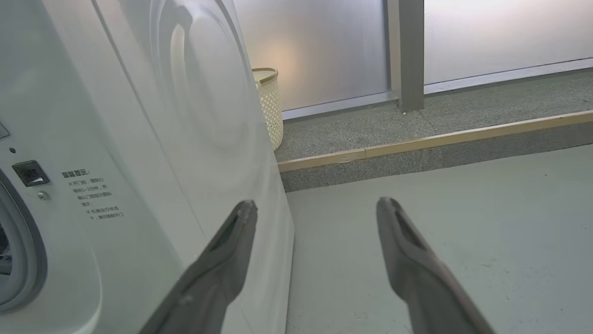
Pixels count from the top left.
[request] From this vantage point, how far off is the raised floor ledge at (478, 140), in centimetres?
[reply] 97.6 centimetres
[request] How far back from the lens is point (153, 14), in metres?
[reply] 0.303 metres
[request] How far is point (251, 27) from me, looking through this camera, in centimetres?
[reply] 114.8 centimetres
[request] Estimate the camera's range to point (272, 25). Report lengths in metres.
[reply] 1.145 metres
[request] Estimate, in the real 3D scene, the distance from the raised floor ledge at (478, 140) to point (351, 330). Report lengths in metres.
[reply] 0.748 metres
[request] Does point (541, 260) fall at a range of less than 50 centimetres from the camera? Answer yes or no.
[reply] no
